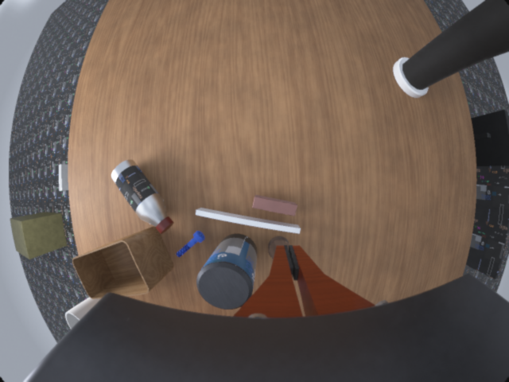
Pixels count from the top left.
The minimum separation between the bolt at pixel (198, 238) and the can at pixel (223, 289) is 0.026 m.
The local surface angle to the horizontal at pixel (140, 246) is 90 degrees.
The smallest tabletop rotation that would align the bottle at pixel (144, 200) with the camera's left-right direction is 47 degrees.
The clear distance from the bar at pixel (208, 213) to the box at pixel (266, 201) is 0.018 m.
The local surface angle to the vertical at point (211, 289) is 90 degrees.
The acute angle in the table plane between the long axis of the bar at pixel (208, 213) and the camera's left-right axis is 9 degrees.
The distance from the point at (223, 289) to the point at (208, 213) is 0.127 m.
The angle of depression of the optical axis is 85 degrees.
